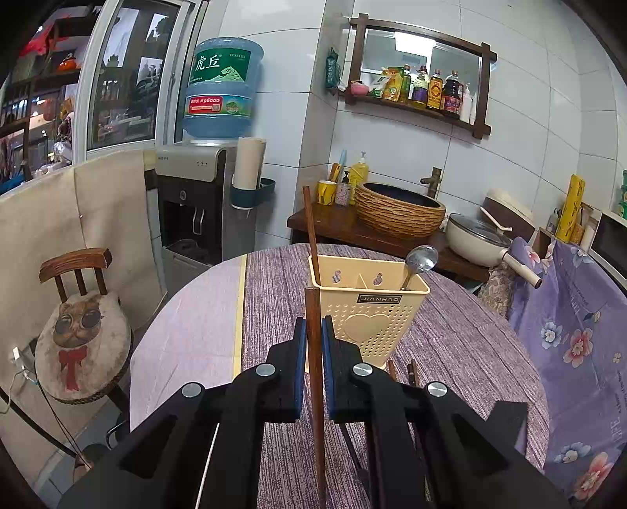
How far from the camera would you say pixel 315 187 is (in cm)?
107.2

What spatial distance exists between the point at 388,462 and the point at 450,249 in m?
0.95

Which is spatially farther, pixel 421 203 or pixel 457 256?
pixel 421 203

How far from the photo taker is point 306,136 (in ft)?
2.65

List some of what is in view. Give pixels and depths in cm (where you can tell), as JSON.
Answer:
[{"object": "water dispenser", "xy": [199, 195]}, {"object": "wooden chair", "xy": [82, 313]}, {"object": "round worktop", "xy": [188, 333], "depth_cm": 32.9}, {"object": "blue jug", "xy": [220, 85], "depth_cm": 56.2}, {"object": "woven basin", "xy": [400, 210], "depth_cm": 75.6}, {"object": "dark counter", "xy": [332, 227], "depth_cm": 83.5}]

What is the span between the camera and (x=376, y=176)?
1.12 m

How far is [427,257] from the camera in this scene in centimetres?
29.2

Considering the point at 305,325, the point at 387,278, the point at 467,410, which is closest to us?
the point at 467,410

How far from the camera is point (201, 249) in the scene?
2.852 ft

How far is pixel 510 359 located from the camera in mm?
349

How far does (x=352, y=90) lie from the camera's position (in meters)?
0.89

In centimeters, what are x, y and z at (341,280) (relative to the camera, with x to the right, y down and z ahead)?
(3.6, 2.3, 31.2)

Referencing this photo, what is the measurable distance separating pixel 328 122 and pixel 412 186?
0.51 metres

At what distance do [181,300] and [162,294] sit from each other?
27.78 inches

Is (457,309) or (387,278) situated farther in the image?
(457,309)

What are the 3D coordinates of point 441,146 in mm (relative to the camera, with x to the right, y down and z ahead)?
(618, -565, 945)

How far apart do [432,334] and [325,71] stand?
971mm

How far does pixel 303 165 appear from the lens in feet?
2.85
